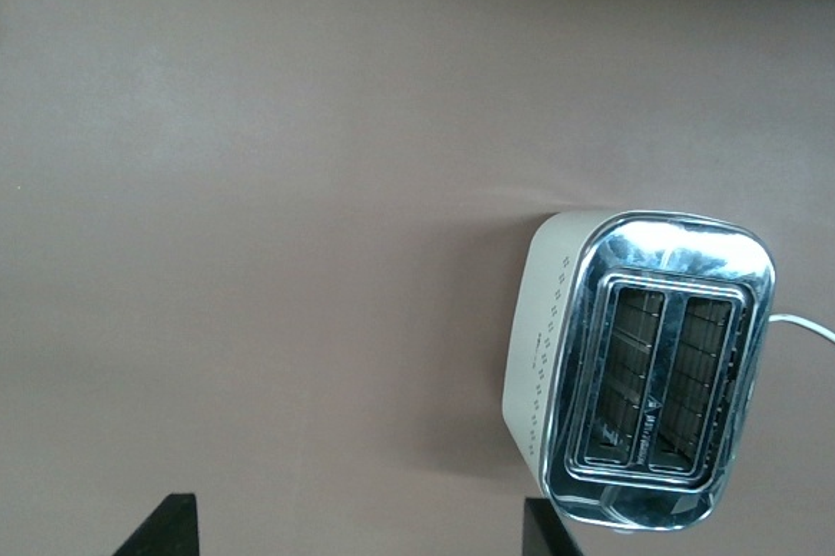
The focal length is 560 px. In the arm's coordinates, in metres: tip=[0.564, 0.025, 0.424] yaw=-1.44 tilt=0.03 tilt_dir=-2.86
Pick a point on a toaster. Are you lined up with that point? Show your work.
Toaster: pixel (645, 305)
Where the gripper would land: (385, 305)
Gap right in the image ≈ 0.201 m
Gap up in the image ≈ 0.019 m
Image right, in the arm's axes = (cos(yaw), sin(yaw)) = (cos(-1.44), sin(-1.44)) = (0.130, -0.991)
Image up, in the arm's axes = (-sin(yaw), cos(yaw)) = (0.991, 0.130)
Move = gap right × image right + gap up × image up = 0.201 × (0.130, -0.991) + 0.019 × (0.991, 0.130) = (0.045, -0.197) m
Goal = tip + move = (0.564, 0.025) + (0.045, -0.197) = (0.609, -0.172) m
Length of the move = √(0.045² + (-0.197)²) = 0.202 m
Lined up (within 0.02 m)? 0.202 ≥ 0.02, so no
